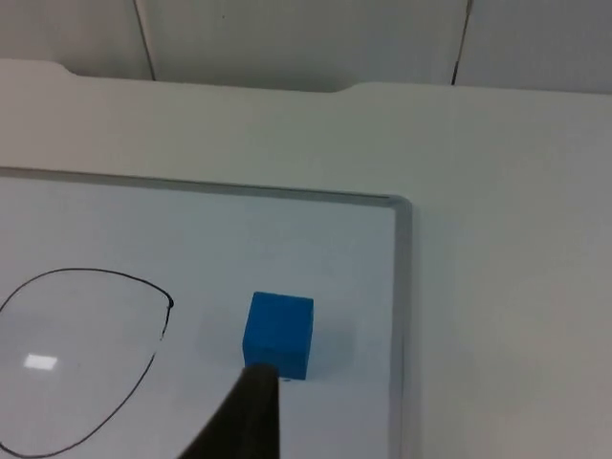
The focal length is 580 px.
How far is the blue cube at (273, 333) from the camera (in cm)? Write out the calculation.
Physical size ~ 5.1 cm
Edge pixels: (245, 330), (310, 339)
Size in pixels = sqrt((310 - 245)**2 + (339 - 330)**2) = 66 px
Depth = focal length * physical size / size in pixels = 580 * 5.1 / 66 = 44.8 cm
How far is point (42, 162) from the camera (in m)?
0.657
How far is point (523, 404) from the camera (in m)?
0.468
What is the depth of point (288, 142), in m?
0.671
